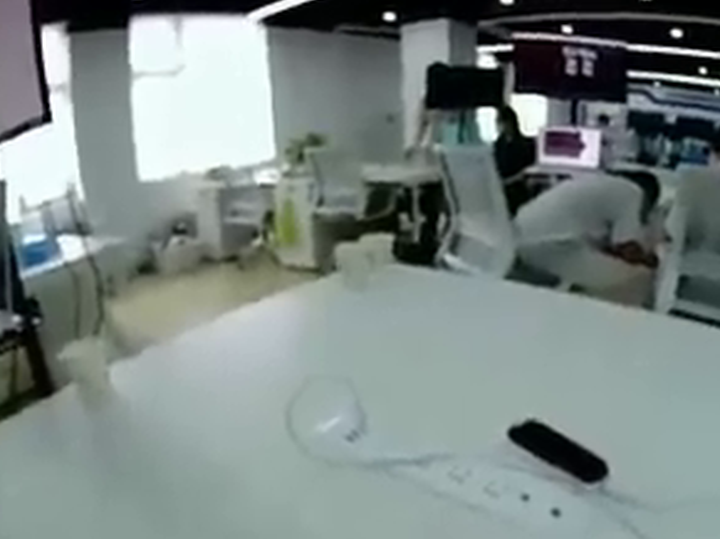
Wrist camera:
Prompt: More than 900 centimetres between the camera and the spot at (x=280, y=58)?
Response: No.

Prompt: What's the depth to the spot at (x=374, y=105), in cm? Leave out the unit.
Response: 667

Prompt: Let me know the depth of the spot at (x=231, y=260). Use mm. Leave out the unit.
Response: 4923

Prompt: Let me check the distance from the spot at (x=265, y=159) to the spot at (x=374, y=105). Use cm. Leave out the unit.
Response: 181

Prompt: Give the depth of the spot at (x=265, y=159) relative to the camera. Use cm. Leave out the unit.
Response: 568

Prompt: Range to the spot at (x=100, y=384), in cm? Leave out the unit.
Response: 68

